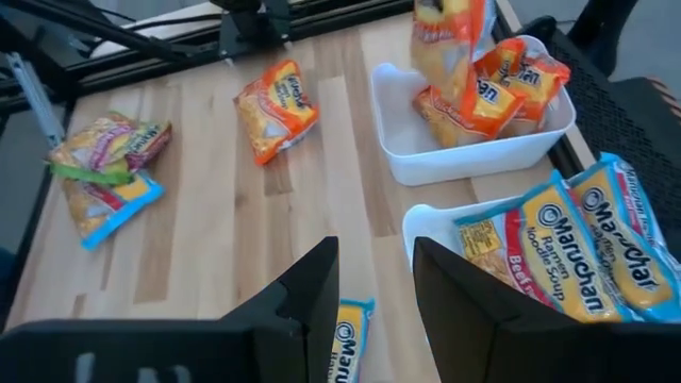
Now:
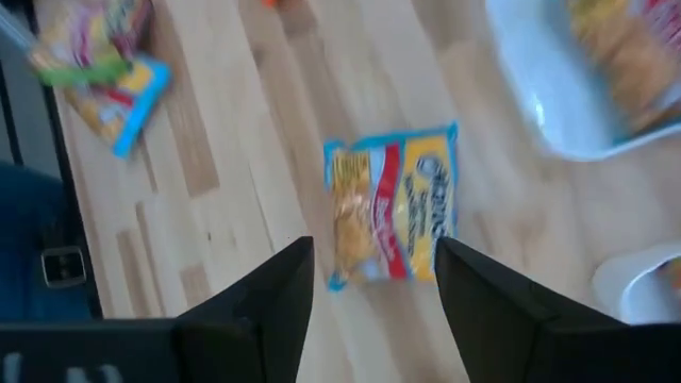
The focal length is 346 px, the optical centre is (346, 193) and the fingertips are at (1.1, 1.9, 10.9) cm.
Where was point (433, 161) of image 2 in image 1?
[348, 327]
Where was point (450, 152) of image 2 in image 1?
[364, 324]
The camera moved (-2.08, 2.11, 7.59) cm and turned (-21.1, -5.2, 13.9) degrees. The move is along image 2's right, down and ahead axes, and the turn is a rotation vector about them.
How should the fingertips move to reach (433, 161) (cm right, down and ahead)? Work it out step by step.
Match in image 1: (348, 327)
Lens distortion: small
With the camera's turn undone = (348, 327) rotated by (21.1, 5.2, -13.9) degrees = (394, 187)
Parallax in x = 394 - 433 = -39 px
Pixels from centre = 394 - 346 = 48 px
Depth = (focal length × move right - pixels from centre × move ahead) / parallax = (346 × (-2.08) - 48 × 7.59) / (-39) = (-719.68 - 364.32) / (-39) = -1084 / (-39) = 27.8 cm
Right of the camera = (x - centre x) × depth / focal length = (433 - 346) × 27.8 / 346 = 7.0 cm
Down from the camera = (y - centre y) × depth / focal length = (161 - 193) × 27.8 / 346 = -2.6 cm
From the fingertips = (right, down, depth) - fingertips = (7.0, -2.6, 27.8) - (1.1, 1.9, 10.9) = (5.9, -4.5, 16.9) cm
Between the fingers? no
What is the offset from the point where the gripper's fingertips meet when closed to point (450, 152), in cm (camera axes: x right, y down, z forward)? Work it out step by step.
Match in image 1: (364, 324)
Lens distortion: small
With the camera's turn undone = (364, 324) rotated by (21.1, 5.2, -13.9) degrees = (408, 181)
Parallax in x = 408 - 450 = -42 px
Pixels from centre = 408 - 346 = 62 px
Depth = (focal length × move right - pixels from centre × move ahead) / parallax = (346 × (-2.08) - 62 × 7.59) / (-42) = (-719.68 - 470.58) / (-42) = -1190.26 / (-42) = 28.3 cm
Right of the camera = (x - centre x) × depth / focal length = (450 - 346) × 28.3 / 346 = 8.5 cm
Down from the camera = (y - centre y) × depth / focal length = (152 - 193) × 28.3 / 346 = -3.4 cm
From the fingertips = (right, down, depth) - fingertips = (8.5, -3.4, 28.3) - (1.1, 1.9, 10.9) = (7.4, -5.3, 17.4) cm
Between the fingers? no
